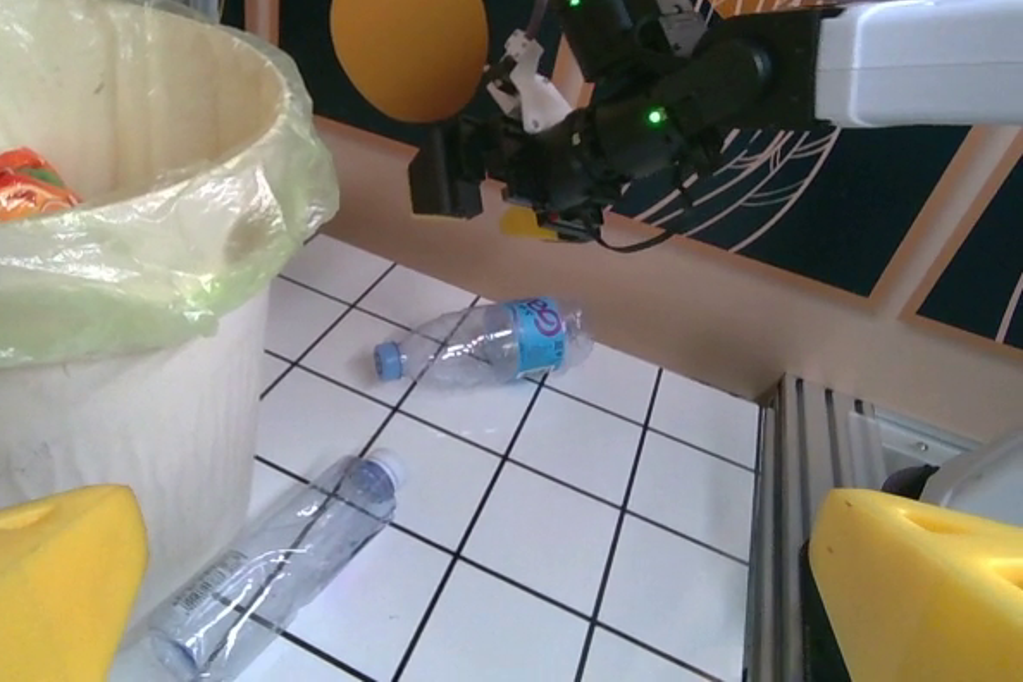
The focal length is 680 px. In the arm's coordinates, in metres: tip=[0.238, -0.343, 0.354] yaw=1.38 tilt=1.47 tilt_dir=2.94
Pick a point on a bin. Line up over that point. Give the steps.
Bin: pixel (90, 333)
Where the gripper would land: below the image
Error right in the image ≈ -0.121 m
Error up in the image ≈ 0.125 m
Image right, in the arm's axes = (cos(yaw), sin(yaw)) = (cos(1.38), sin(1.38)) = (0.190, 0.982)
Image up, in the arm's axes = (-sin(yaw), cos(yaw)) = (-0.982, 0.190)
Move = error right × image right + error up × image up = -0.121 × (0.190, 0.982) + 0.125 × (-0.982, 0.190) = (-0.146, -0.095) m
Goal = tip + move = (0.238, -0.343) + (-0.146, -0.095) = (0.092, -0.438) m
Length of the move = √((-0.146)² + (-0.095)²) = 0.174 m
Lined up before moving (within 0.02 m)? 0.174 ≥ 0.02, so no
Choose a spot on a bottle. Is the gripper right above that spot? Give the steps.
Bottle: pixel (286, 557)
Where the gripper would land: below the image
Error right in the image ≈ -0.067 m
Error up in the image ≈ 0.214 m
Image right, in the arm's axes = (cos(yaw), sin(yaw)) = (cos(1.38), sin(1.38)) = (0.190, 0.982)
Image up, in the arm's axes = (-sin(yaw), cos(yaw)) = (-0.982, 0.190)
Move = error right × image right + error up × image up = -0.067 × (0.190, 0.982) + 0.214 × (-0.982, 0.190) = (-0.223, -0.025) m
Goal = tip + move = (0.238, -0.343) + (-0.223, -0.025) = (0.015, -0.368) m
Length of the move = √((-0.223)² + (-0.025)²) = 0.224 m
Lined up (within 0.02 m)? 0.224 ≥ 0.02, so no
